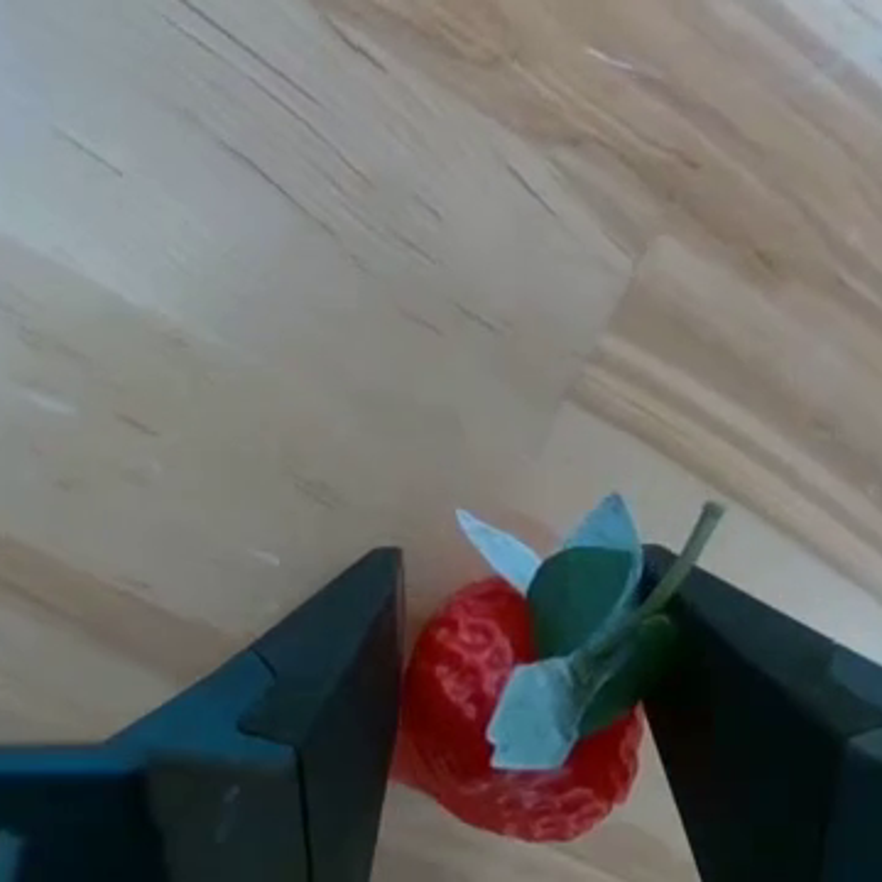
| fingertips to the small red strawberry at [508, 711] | 2.0 centimeters. |
